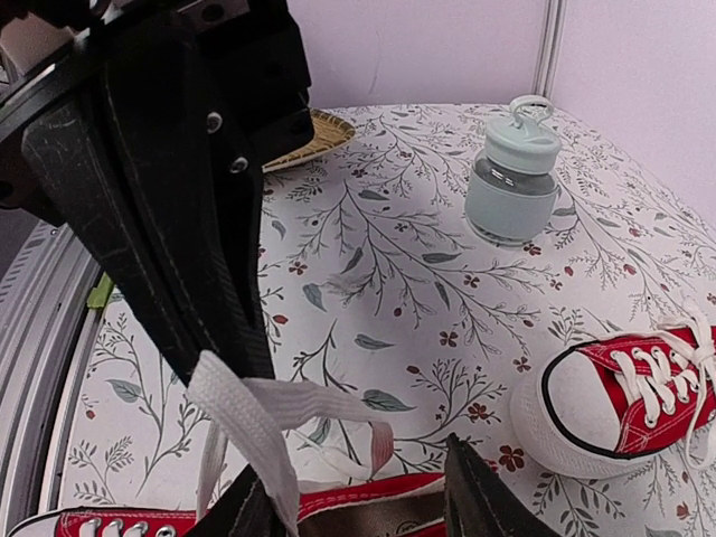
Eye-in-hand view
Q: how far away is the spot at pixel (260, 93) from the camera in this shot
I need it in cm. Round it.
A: Approx. 11cm
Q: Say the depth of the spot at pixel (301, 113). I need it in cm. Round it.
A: Approx. 11cm
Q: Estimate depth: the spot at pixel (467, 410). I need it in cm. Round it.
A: Approx. 21cm
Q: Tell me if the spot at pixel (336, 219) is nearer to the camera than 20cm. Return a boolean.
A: False
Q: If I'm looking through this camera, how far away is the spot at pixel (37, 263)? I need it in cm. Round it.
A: Approx. 31cm
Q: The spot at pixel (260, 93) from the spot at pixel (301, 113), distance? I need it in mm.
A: Approx. 15mm
